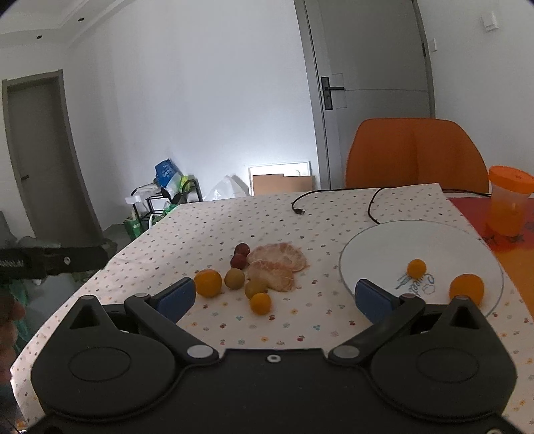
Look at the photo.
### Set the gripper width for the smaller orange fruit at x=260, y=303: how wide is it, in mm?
It's about 25 mm across.

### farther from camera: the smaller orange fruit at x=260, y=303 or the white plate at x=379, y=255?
The white plate sits farther back.

